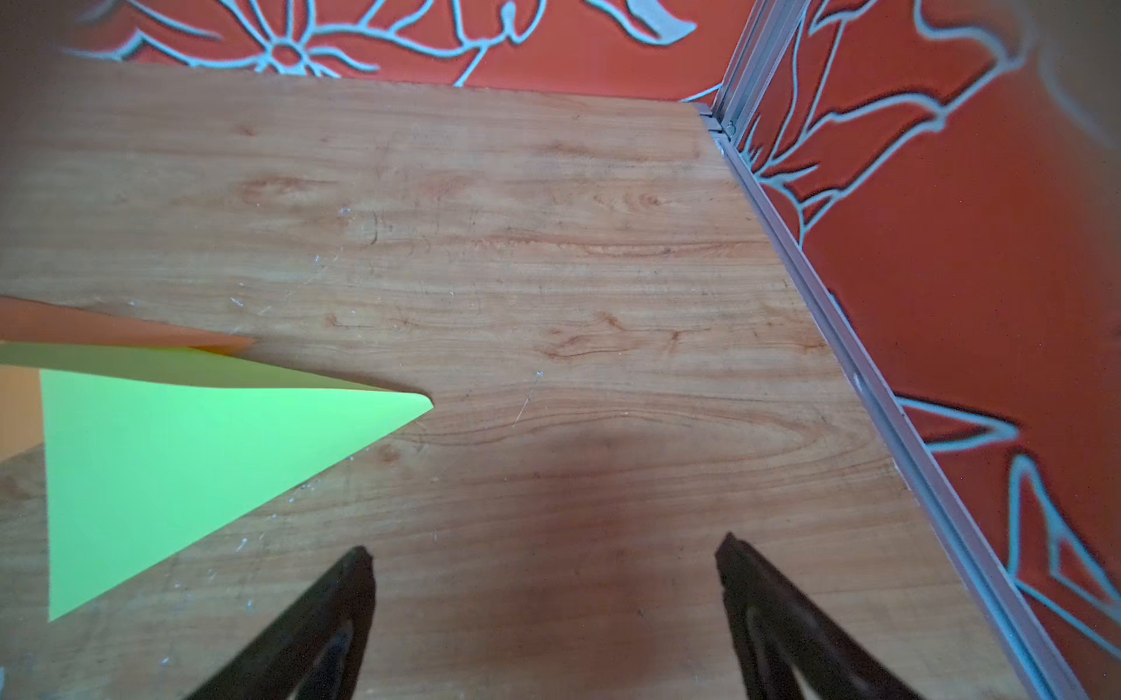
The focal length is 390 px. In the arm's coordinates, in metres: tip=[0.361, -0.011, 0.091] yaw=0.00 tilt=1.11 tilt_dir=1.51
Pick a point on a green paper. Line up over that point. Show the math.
Green paper: at (165, 458)
Spot straight below the gripper: (529, 601)
Gap right in the image ≈ -0.134 m
Gap up in the image ≈ 0.035 m
Image right, in the arm's axes = (cos(yaw), sin(yaw)) = (cos(0.00), sin(0.00)) = (1.000, 0.000)
Image up, in the arm's axes = (-sin(yaw), cos(yaw)) = (0.000, 1.000)
Move = gap right × image right + gap up × image up = -0.134 × (1.000, 0.000) + 0.035 × (0.000, 1.000) = (-0.134, 0.035) m
New position = tip + move = (0.361, -0.011) + (-0.134, 0.035) = (0.227, 0.024) m
Distance to move = √((-0.134)² + 0.035²) = 0.138 m
Lined up to begin with (within 0.02 m)? 0.138 ≥ 0.02, so no
